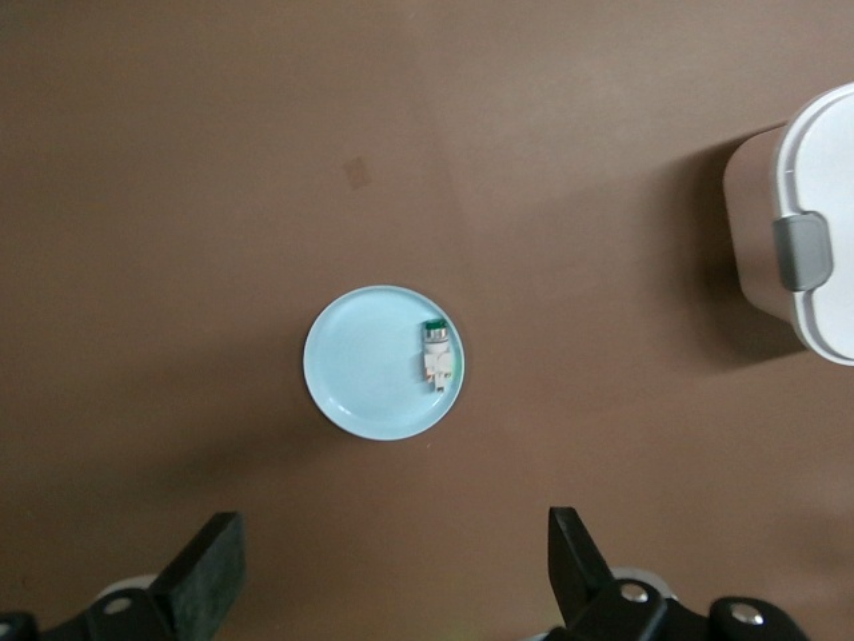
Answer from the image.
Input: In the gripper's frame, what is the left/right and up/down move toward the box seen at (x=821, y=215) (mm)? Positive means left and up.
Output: [-332, 130]
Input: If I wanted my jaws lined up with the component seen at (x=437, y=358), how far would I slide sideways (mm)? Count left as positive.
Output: -16
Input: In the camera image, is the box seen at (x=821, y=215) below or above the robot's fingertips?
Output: above
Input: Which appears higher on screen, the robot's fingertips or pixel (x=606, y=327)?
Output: pixel (x=606, y=327)
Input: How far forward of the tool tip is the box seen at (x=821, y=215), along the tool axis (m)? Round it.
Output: 0.27
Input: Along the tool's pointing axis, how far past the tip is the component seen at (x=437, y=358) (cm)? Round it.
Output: 41
